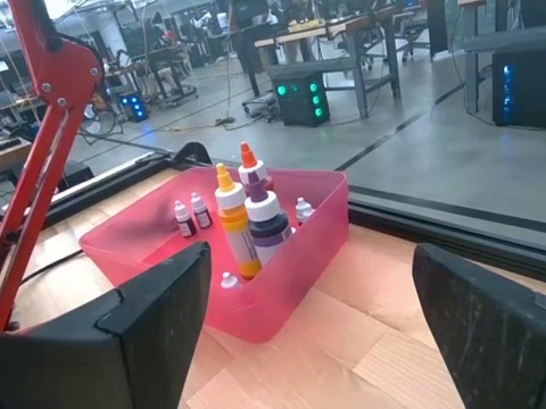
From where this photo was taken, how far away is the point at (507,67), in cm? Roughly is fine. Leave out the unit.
213
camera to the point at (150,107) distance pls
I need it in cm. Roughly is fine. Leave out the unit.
407
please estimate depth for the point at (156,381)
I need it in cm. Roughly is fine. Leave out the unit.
7
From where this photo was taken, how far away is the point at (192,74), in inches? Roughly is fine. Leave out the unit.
164
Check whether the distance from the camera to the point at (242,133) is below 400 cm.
yes
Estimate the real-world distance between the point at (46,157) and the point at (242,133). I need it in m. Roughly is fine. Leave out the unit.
3.22
